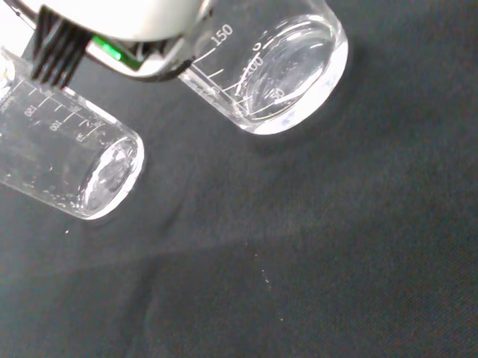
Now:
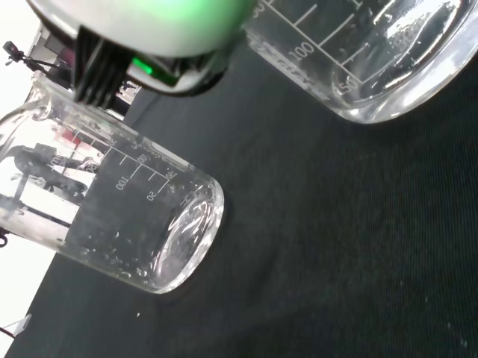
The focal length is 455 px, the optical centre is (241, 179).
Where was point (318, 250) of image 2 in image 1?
[206, 212]
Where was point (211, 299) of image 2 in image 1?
[129, 230]
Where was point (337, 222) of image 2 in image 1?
[221, 195]
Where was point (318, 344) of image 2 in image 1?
[198, 271]
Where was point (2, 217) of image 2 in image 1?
out of view
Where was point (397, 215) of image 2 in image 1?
[254, 200]
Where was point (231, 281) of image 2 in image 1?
[145, 220]
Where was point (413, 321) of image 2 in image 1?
[249, 266]
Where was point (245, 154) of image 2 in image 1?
[164, 116]
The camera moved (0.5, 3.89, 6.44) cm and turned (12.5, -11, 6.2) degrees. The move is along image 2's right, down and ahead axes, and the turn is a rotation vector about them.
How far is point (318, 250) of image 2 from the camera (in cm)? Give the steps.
In image 1: (206, 212)
Lens distortion: small
Without the rotation = (206, 212) rotated by (-12.5, 11, -6.2) degrees = (304, 315)
Parallax in y = 315 - 250 = 65 px
Pixels from centre = 315 - 179 = 136 px
Depth = (focal length * move down - pixels from centre * move ahead) / parallax = (455 * 3.89 - 136 * 6.44) / 65 = (1769.95 - 875.84) / 65 = 894.11 / 65 = 13.8 cm
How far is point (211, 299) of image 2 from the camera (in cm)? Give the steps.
In image 1: (129, 230)
Lens distortion: small
Without the rotation = (129, 230) rotated by (-12.5, 11, -6.2) degrees = (227, 340)
Parallax in y = 340 - 299 = 41 px
Pixels from centre = 340 - 179 = 161 px
Depth = (focal length * move down - pixels from centre * move ahead) / parallax = (455 * 3.89 - 161 * 6.44) / 41 = (1769.95 - 1036.84) / 41 = 733.11 / 41 = 17.9 cm
